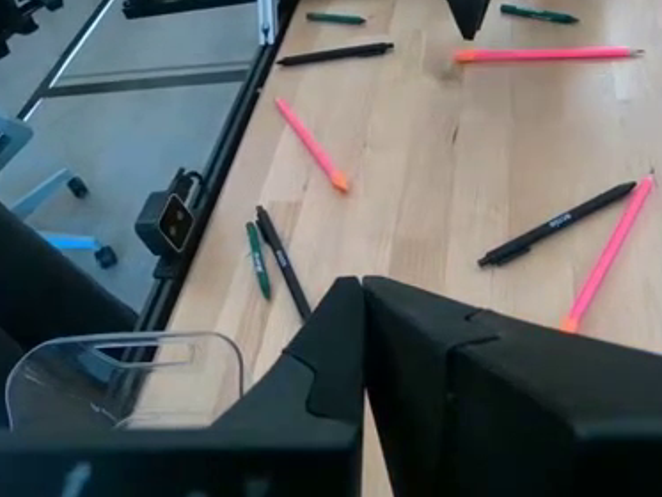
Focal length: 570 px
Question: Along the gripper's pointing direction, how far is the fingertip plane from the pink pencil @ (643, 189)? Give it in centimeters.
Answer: 33.8 cm

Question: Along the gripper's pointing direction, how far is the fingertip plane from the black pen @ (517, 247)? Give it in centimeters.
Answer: 31.6 cm

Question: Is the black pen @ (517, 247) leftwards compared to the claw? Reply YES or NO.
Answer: NO

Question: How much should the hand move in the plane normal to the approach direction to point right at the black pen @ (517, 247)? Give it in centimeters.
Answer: right: 14.7 cm, down: 13.9 cm

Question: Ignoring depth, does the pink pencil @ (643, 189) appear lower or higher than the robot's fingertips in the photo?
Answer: higher

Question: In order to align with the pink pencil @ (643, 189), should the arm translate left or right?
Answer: right

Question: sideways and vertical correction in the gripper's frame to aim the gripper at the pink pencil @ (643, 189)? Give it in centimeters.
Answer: right: 25.2 cm, down: 9.7 cm

